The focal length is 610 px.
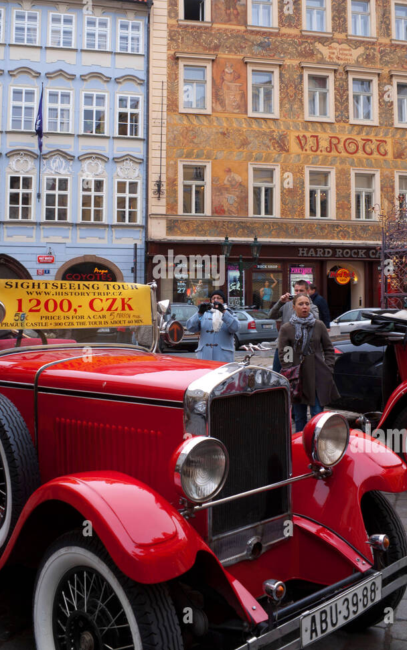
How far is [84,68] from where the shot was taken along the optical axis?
2187 cm

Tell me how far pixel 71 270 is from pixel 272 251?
746 cm

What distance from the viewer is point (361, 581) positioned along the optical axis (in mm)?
2548

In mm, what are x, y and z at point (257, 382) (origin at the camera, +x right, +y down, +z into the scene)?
(236, 252, 2684)

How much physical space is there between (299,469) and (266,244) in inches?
781

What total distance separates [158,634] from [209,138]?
21728 millimetres

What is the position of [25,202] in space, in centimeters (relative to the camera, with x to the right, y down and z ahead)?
(-639, -439, 2138)

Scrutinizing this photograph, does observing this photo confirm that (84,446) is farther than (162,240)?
No

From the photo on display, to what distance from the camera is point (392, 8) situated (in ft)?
78.3

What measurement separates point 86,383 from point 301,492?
1185mm

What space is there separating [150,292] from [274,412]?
5.47 ft

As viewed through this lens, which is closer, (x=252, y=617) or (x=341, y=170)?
(x=252, y=617)

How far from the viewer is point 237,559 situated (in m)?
2.65

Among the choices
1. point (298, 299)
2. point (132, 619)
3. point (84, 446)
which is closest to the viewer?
point (132, 619)

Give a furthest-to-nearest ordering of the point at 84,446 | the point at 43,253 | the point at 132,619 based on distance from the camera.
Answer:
the point at 43,253 > the point at 84,446 > the point at 132,619

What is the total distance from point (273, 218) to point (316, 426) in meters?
20.5

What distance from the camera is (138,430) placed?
104 inches

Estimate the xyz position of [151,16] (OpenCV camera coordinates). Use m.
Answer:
(-1.95, -11.57, 22.20)

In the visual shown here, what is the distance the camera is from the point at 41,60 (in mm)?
21578

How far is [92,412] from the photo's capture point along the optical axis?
2817 millimetres

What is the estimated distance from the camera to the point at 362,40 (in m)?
23.7

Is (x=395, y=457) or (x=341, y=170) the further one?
(x=341, y=170)

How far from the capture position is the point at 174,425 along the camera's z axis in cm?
251
